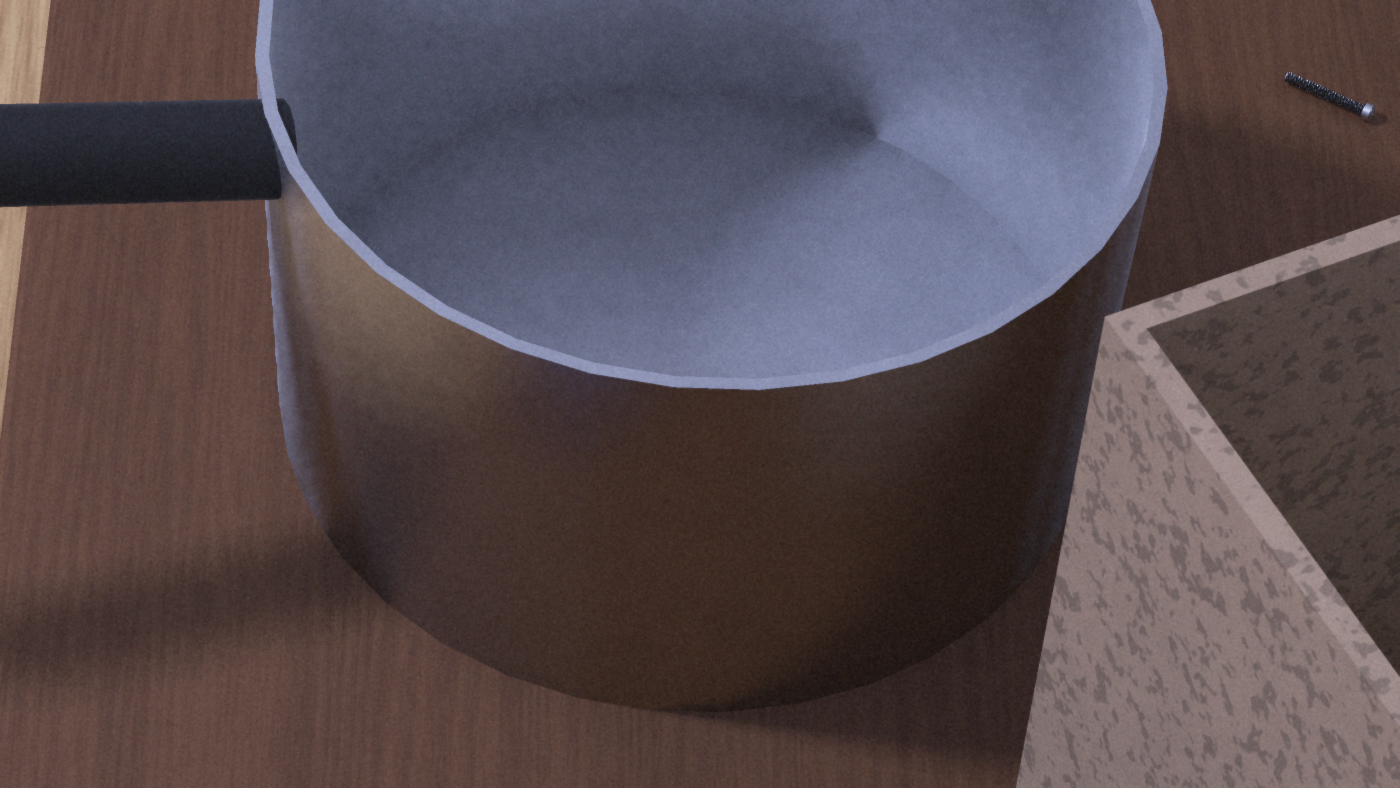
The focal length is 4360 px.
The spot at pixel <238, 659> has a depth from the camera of 98.4 centimeters.
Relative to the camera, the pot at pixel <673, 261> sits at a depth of 106.4 centimeters.
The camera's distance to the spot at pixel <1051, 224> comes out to 105.4 centimeters.
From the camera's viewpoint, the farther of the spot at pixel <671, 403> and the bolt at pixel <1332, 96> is the bolt at pixel <1332, 96>.
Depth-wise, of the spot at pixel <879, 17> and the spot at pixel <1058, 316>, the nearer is the spot at pixel <1058, 316>.
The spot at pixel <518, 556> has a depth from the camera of 94.9 centimeters.
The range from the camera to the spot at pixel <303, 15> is 99.0 centimeters.
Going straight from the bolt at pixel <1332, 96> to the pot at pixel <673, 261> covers 18.1 centimeters.
